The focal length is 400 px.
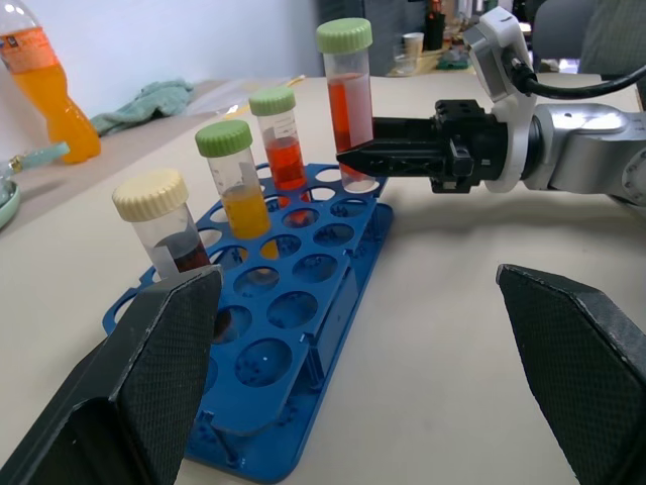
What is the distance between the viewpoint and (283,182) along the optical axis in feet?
1.058

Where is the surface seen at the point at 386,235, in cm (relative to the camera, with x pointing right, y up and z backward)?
(4.9, 0.7, -32.2)

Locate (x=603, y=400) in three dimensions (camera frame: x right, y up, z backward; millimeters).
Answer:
(45, -25, -64)

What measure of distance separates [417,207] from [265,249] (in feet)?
0.496

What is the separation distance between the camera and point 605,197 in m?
0.324

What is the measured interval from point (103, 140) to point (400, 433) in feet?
2.242

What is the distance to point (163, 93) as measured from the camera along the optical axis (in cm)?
72.9

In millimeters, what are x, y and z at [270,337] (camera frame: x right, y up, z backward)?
(-26, -45, -193)

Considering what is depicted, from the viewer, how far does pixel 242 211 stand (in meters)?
0.262

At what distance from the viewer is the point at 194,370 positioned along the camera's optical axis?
0.267 ft

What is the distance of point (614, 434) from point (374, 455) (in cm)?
14.2

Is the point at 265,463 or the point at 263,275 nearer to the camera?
the point at 265,463

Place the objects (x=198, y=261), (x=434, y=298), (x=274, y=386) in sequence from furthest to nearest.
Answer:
(x=434, y=298), (x=198, y=261), (x=274, y=386)

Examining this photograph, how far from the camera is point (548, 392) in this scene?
0.080 m

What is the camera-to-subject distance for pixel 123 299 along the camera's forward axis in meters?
0.242

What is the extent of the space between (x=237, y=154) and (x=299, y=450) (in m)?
0.166

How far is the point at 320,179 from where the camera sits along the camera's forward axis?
361mm

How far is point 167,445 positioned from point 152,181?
152mm

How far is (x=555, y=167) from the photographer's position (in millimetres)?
282

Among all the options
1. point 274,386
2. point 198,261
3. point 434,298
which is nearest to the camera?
point 274,386

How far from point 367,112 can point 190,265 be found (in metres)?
0.153

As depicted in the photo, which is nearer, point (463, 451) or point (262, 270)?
point (463, 451)

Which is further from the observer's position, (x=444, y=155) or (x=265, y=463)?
(x=444, y=155)
